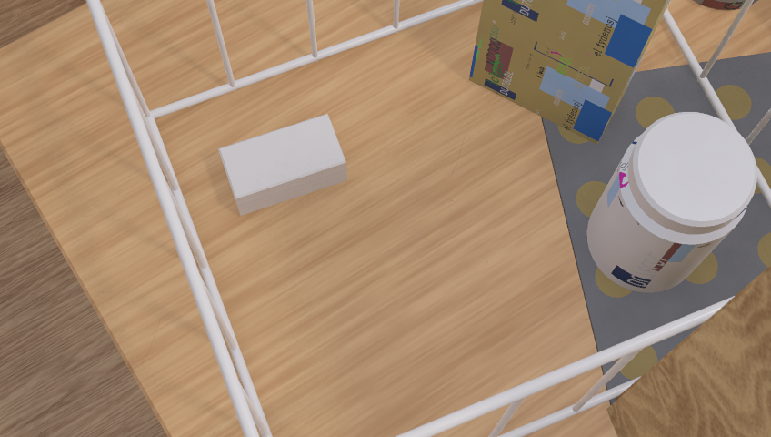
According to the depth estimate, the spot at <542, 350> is 586 millimeters from the camera.
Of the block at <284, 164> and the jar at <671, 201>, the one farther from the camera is the block.
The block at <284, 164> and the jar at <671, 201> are 211 millimeters apart.
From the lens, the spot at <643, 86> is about 639 millimeters away.
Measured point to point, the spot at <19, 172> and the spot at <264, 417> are 204 millimeters apart.
